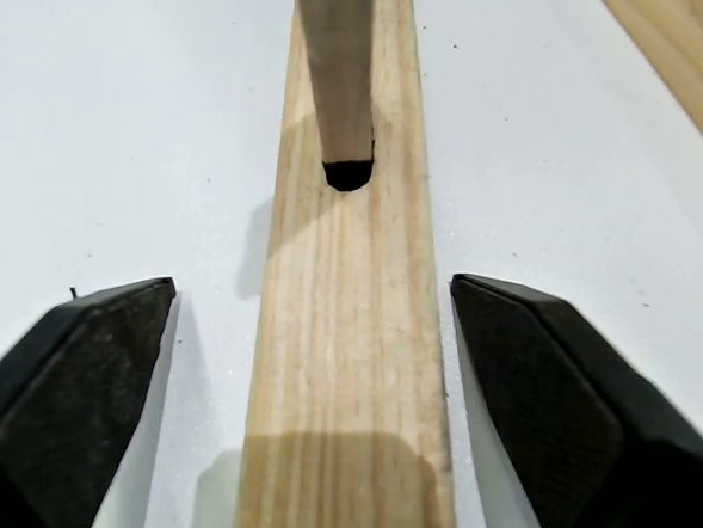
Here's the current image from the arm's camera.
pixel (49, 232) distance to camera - 11.4 cm
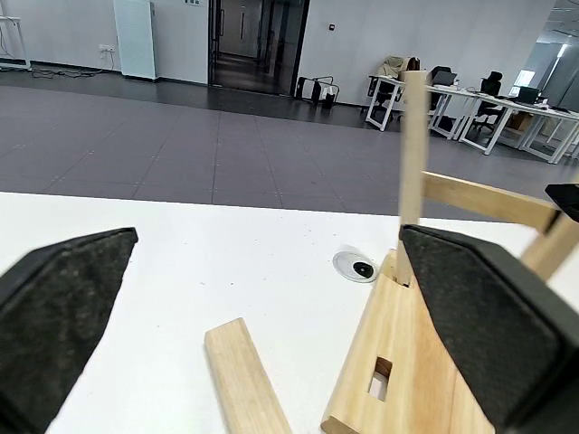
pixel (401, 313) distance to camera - 28.4 cm
